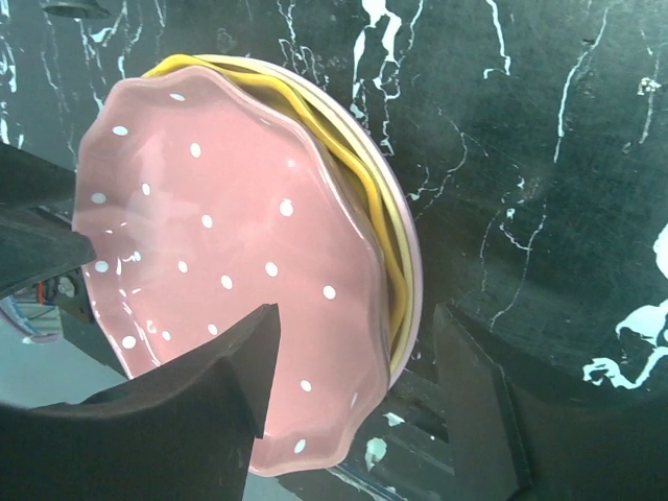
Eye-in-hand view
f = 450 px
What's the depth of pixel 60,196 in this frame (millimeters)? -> approximately 270 mm
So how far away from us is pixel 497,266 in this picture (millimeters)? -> approximately 200 mm
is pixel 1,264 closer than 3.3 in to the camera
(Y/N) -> N
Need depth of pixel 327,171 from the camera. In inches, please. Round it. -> approximately 6 in
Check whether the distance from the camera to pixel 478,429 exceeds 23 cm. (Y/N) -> N
